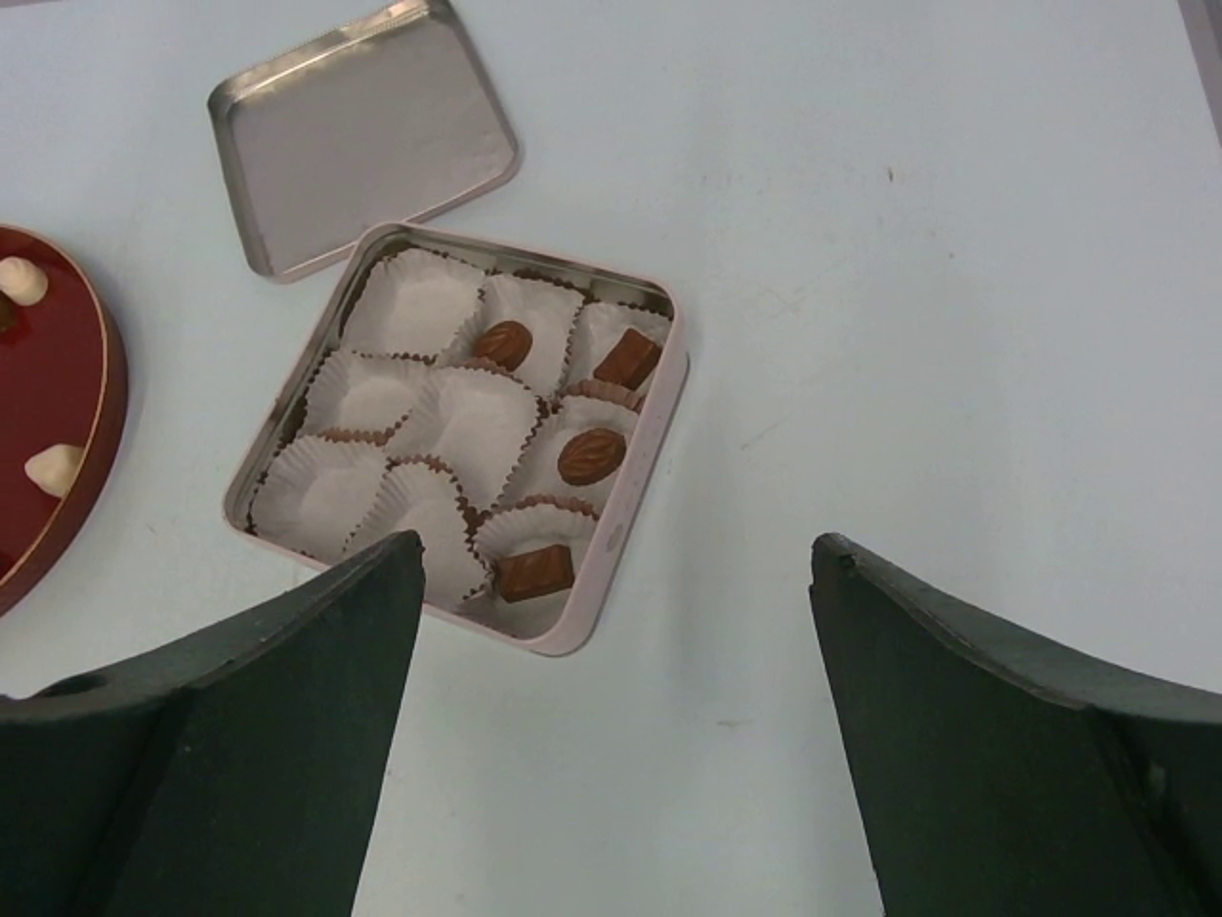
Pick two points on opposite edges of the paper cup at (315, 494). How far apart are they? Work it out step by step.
Actual span ≈ 6.1 cm
Edge pixels: (288, 550), (341, 444)
Span in pixels = √((341 − 288)² + (550 − 444)²) = 119 px
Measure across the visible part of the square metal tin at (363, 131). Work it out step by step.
Actual span ≈ 18.8 cm
Edge pixels: (230, 194), (486, 75)
Span in pixels = √((486 − 230)² + (194 − 75)²) = 282 px
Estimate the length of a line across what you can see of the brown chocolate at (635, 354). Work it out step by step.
Actual span ≈ 3.0 cm
Edge pixels: (613, 383), (649, 338)
Span in pixels = √((649 − 613)² + (383 − 338)²) = 58 px
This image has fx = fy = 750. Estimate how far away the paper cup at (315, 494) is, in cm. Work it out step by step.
Distance from the camera = focal length × actual span ÷ span in pixels = 750 × 6.1 ÷ 119 = 38.4 cm
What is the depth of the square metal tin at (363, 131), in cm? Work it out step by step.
Distance from the camera = focal length × actual span ÷ span in pixels = 750 × 18.8 ÷ 282 = 50.0 cm
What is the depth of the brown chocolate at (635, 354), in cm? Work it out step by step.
Distance from the camera = focal length × actual span ÷ span in pixels = 750 × 3.0 ÷ 58 = 38.8 cm
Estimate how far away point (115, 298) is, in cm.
48.2
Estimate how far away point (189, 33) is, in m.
0.561
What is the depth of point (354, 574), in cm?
11.7
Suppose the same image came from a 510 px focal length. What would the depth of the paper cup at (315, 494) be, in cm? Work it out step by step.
Distance from the camera = focal length × actual span ÷ span in pixels = 510 × 6.1 ÷ 119 = 26.1 cm
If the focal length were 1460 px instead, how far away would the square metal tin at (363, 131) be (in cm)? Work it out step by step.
Distance from the camera = focal length × actual span ÷ span in pixels = 1460 × 18.8 ÷ 282 = 97.3 cm
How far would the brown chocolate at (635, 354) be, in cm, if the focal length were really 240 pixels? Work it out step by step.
Distance from the camera = focal length × actual span ÷ span in pixels = 240 × 3.0 ÷ 58 = 12.4 cm
